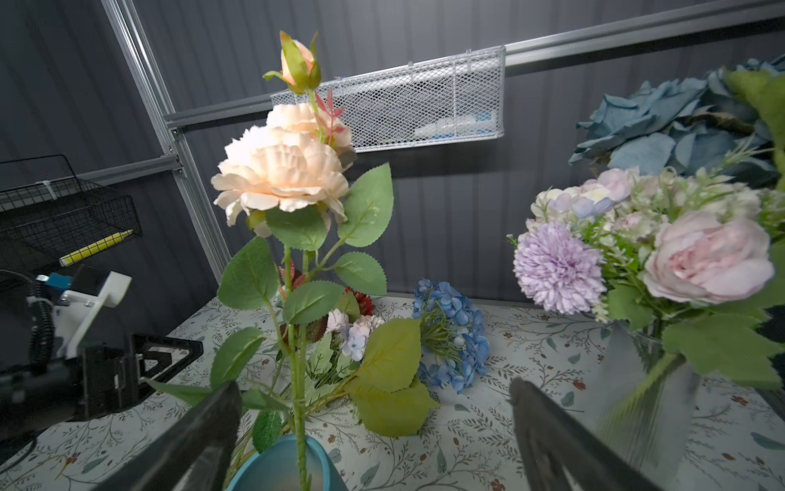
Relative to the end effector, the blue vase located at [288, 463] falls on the left.
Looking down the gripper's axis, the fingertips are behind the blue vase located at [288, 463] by 5.0 cm.
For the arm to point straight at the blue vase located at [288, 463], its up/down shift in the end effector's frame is 14.2 cm down.
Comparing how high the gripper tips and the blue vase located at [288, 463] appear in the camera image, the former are higher.
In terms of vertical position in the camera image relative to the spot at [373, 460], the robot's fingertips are further up.
